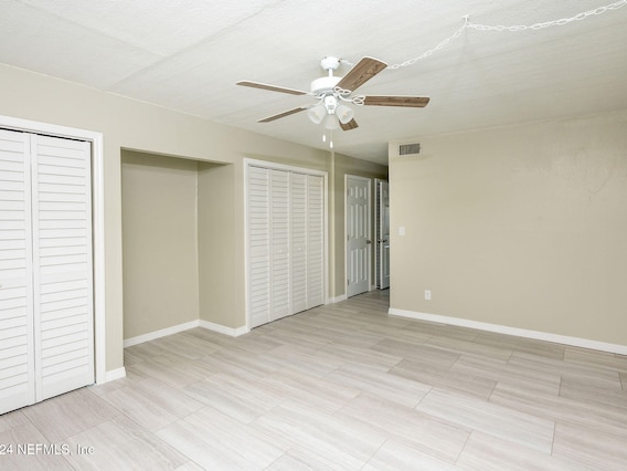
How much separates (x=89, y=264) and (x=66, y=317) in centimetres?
43

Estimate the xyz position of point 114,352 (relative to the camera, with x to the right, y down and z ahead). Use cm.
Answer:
(-169, 99, 305)

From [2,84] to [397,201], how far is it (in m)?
4.03

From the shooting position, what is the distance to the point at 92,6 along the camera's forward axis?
178 centimetres

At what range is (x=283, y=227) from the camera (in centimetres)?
473

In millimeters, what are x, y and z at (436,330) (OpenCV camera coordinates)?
(1487, 1138, 4192)

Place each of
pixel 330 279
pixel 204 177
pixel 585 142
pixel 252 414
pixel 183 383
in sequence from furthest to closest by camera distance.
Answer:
pixel 330 279 > pixel 204 177 > pixel 585 142 > pixel 183 383 > pixel 252 414

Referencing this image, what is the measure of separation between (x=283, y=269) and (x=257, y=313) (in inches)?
26.9

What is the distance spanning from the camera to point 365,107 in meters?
3.31

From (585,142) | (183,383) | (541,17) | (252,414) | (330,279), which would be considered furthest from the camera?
(330,279)

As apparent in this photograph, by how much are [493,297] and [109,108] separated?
14.3ft

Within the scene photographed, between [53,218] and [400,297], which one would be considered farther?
[400,297]

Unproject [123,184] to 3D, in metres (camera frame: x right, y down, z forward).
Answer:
(-2.00, -0.54, 3.77)

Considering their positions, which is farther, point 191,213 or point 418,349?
point 191,213

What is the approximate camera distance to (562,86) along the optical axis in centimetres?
274

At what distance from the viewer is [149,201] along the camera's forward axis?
400 centimetres

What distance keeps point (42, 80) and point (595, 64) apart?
3.90 metres

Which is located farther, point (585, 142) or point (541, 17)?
point (585, 142)

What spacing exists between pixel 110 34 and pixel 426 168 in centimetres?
361

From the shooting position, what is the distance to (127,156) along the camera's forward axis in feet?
12.5

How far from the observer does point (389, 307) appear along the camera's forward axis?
522 cm

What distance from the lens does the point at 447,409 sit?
8.07 ft

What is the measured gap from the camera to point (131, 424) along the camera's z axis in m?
2.39
